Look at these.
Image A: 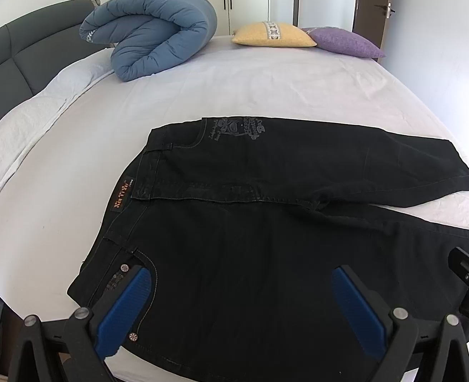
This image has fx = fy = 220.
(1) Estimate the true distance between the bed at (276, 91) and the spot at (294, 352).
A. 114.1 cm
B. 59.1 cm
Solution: B
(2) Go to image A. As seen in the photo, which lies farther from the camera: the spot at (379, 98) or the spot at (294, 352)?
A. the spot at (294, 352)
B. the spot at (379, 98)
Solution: B
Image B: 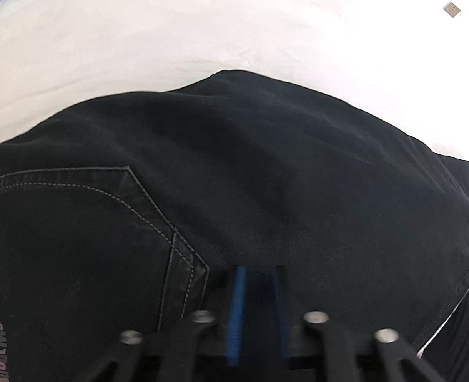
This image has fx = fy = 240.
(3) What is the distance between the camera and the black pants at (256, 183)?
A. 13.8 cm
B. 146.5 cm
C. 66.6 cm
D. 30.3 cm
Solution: A
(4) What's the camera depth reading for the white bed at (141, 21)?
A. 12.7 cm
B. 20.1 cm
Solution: B
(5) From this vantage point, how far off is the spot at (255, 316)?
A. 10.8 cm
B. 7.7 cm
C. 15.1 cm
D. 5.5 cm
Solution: A
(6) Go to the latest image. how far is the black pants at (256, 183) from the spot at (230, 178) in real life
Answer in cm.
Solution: 1.6 cm.
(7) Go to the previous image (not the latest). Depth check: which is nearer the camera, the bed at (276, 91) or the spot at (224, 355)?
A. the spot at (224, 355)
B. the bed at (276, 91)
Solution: A
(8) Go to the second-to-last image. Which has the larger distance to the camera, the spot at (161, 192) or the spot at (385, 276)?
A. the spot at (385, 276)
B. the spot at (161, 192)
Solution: B
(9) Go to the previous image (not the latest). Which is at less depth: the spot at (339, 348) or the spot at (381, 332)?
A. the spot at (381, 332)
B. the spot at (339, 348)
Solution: A
